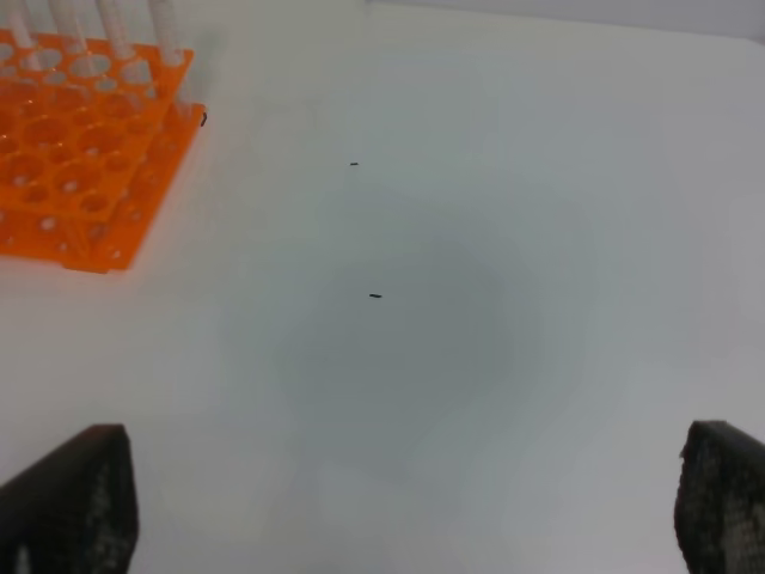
The forward distance from the fingertips along the tool axis to the rack seen at x=84, y=157 is 34 centimeters.
The side of the gripper that the rack seen at x=84, y=157 is on is the left.
